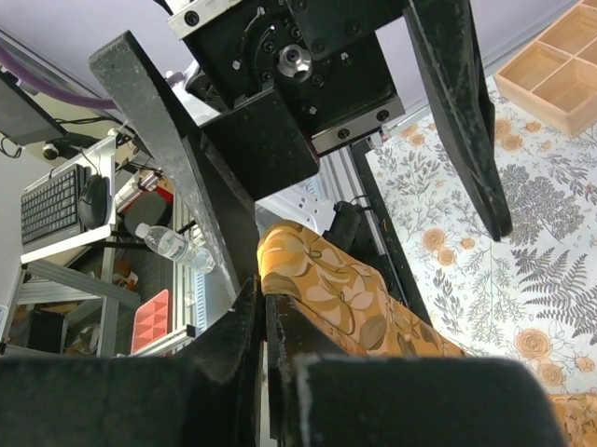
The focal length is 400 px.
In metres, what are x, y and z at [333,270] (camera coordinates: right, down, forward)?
(0.012, 0.017, 0.143)

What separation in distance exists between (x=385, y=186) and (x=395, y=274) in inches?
7.32

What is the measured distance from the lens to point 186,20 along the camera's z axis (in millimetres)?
165

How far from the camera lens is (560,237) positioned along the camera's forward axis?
59.4cm

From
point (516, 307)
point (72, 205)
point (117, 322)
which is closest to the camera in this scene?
point (516, 307)

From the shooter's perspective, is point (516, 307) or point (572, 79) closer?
point (516, 307)

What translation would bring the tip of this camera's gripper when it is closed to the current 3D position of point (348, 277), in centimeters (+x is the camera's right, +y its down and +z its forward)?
(3.0, 0.0, -0.2)

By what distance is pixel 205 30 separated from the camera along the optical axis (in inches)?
6.76

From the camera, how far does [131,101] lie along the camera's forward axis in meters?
0.158

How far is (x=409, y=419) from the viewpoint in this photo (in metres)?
0.030

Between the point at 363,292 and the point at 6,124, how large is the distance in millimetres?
785

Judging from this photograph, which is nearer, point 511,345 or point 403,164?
point 511,345

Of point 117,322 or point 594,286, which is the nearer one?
point 594,286

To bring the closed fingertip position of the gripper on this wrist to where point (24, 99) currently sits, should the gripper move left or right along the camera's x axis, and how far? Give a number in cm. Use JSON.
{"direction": "left", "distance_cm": 39.7}

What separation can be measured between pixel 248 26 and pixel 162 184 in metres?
1.416

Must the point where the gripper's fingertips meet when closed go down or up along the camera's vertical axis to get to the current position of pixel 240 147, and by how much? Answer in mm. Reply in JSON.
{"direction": "up", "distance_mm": 56}

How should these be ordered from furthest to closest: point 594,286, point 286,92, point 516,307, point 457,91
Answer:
point 516,307, point 594,286, point 286,92, point 457,91

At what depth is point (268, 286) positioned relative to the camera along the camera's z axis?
12.4cm

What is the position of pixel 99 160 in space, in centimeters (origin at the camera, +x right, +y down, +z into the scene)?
(-39.2, -12.4, 76.4)

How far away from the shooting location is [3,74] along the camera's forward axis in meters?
0.543

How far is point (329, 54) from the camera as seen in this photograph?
0.168 m

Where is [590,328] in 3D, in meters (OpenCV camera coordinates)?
(0.366, 0.132, 0.530)

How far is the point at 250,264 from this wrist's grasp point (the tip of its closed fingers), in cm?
2.1

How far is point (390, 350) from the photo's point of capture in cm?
15.2

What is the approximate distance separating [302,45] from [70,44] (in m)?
0.672

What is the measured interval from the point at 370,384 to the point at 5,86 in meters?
0.722

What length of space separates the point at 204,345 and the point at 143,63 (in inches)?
4.85
